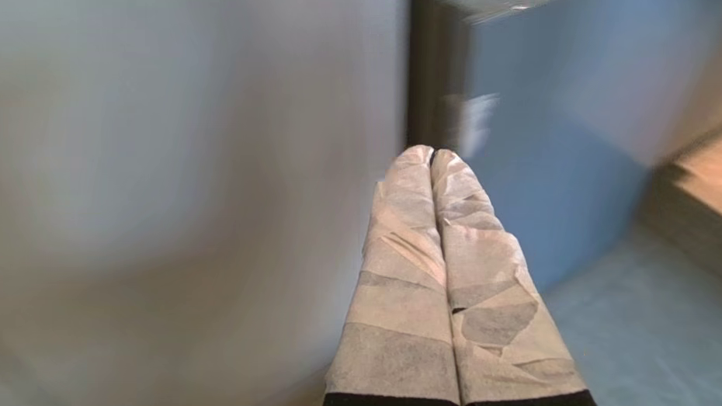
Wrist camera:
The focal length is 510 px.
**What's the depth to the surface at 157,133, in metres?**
0.494 metres

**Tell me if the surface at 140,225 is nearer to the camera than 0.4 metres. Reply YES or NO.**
NO

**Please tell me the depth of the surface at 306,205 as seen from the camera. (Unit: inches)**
26.6 inches

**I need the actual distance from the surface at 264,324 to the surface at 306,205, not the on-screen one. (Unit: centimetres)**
22.4 centimetres

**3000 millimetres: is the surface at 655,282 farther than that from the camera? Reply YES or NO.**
NO

